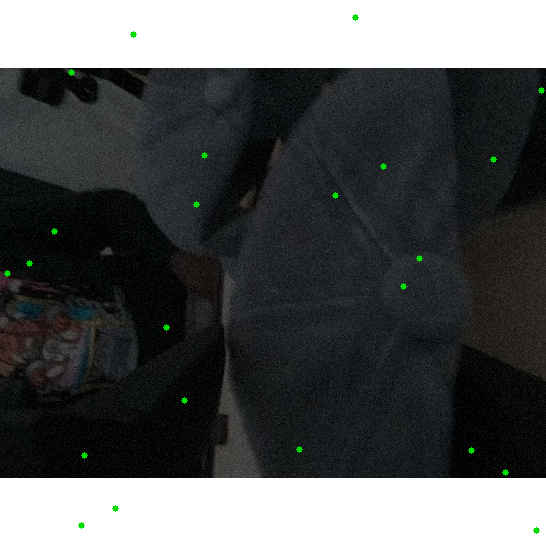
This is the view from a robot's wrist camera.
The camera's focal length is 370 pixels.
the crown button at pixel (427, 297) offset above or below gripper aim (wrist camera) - Up by 0.024 meters.
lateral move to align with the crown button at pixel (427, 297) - Right by 0.021 meters.
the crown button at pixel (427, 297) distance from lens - 0.077 meters.
